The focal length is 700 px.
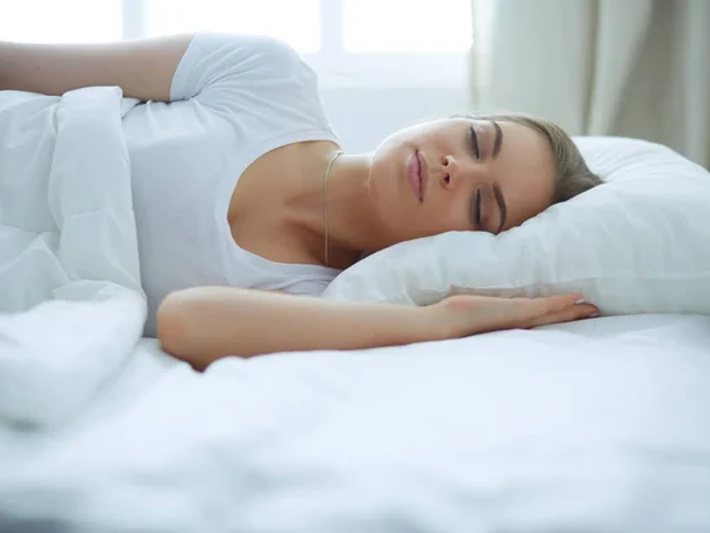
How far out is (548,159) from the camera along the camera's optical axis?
1.17 m

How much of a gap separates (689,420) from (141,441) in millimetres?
443

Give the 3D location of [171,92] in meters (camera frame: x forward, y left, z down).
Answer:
(1.29, 0.34, -0.32)

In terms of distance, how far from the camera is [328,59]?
214cm

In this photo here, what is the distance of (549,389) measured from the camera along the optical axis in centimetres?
66

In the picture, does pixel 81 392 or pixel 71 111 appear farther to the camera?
pixel 71 111

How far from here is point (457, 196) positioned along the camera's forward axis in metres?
1.11

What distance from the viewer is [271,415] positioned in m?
0.57

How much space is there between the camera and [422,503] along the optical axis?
464 millimetres

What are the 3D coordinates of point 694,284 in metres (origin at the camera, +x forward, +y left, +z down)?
(0.94, -0.45, 0.02)

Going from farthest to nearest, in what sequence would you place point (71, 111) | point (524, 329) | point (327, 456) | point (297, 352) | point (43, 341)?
1. point (71, 111)
2. point (524, 329)
3. point (297, 352)
4. point (43, 341)
5. point (327, 456)

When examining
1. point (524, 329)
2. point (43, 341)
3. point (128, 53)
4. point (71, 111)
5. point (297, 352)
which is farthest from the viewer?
point (128, 53)

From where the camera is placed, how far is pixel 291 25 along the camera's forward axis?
2130 millimetres

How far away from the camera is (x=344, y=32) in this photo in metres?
2.15

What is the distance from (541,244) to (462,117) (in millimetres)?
346

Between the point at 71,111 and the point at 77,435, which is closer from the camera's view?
the point at 77,435

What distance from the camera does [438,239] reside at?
105 cm

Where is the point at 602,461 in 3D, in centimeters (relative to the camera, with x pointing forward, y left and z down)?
(52, -18, 14)

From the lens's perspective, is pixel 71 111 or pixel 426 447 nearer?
pixel 426 447

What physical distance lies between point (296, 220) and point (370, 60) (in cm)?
107

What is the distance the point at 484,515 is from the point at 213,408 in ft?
0.78

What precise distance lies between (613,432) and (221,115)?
2.91 feet

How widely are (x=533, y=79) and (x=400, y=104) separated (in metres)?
0.40
